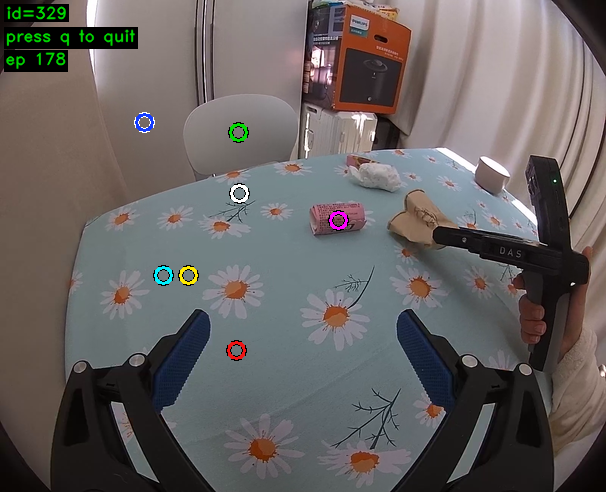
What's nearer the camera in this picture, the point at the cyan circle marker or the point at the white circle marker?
The point at the cyan circle marker.
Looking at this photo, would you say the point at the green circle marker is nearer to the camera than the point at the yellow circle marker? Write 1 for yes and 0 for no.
0
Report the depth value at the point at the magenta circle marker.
26.6 cm.
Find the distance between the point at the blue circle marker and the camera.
73.4 cm.
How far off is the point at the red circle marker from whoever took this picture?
17.6 cm.
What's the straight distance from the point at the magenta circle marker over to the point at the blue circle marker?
100.1 cm.
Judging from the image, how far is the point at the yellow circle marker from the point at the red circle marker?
9.7 cm.
